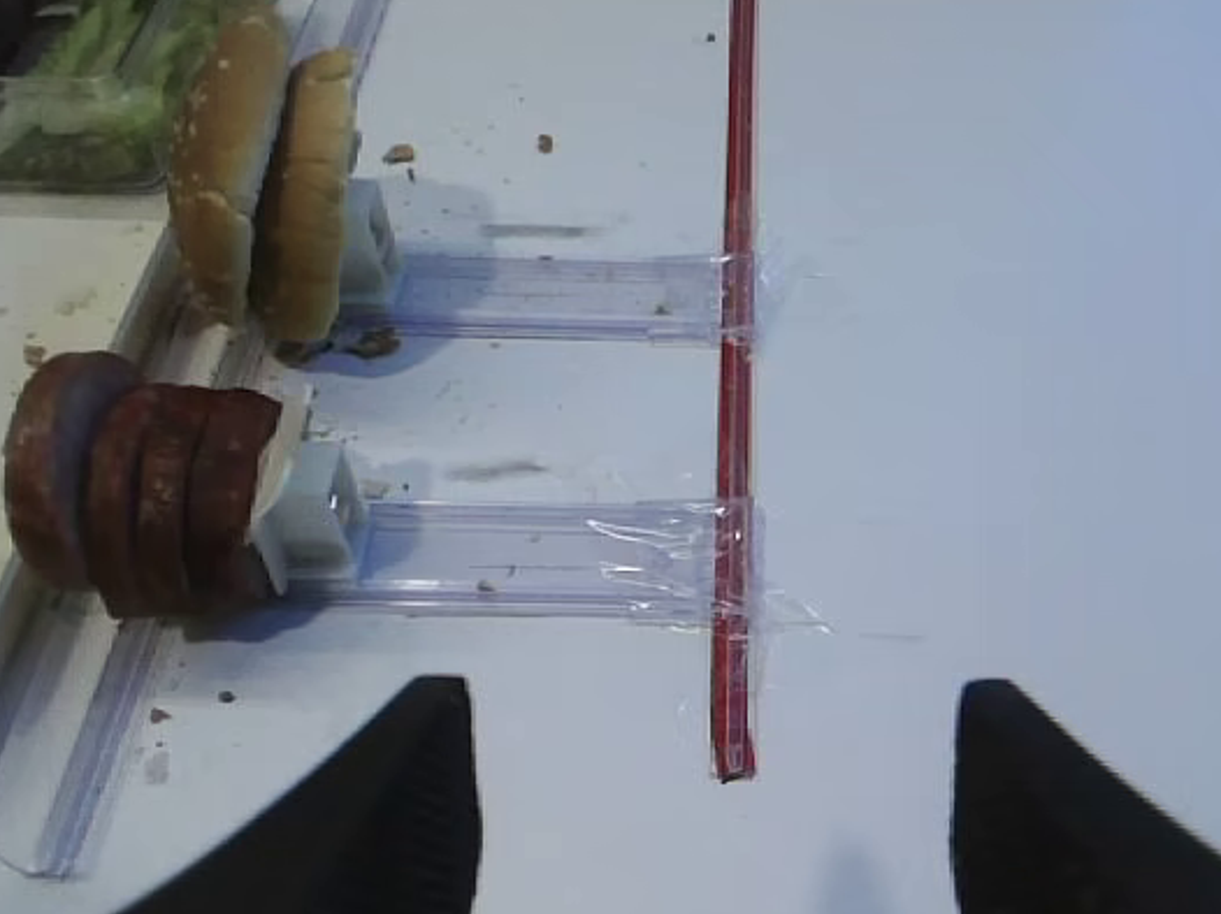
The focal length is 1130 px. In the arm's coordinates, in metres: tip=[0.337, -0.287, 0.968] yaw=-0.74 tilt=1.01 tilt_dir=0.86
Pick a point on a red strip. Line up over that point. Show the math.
Red strip: at (739, 307)
Spot straight below the gripper: below the picture
Error right in the picture ≈ 0.003 m
Error up in the picture ≈ 0.236 m
Picture right, in the arm's axes = (cos(yaw), sin(yaw)) = (cos(-0.74), sin(-0.74)) = (0.738, -0.674)
Picture up, in the arm's axes = (-sin(yaw), cos(yaw)) = (0.674, 0.738)
Move = error right · picture right + error up · picture up = 0.003 · (0.738, -0.674) + 0.236 · (0.674, 0.738) = (0.161, 0.172) m
New position = tip + move = (0.337, -0.287) + (0.161, 0.172) = (0.498, -0.115) m
Length of the move = √(0.161² + 0.172²) = 0.236 m
Lined up to begin with (within 0.02 m)? 0.236 ≥ 0.02, so no
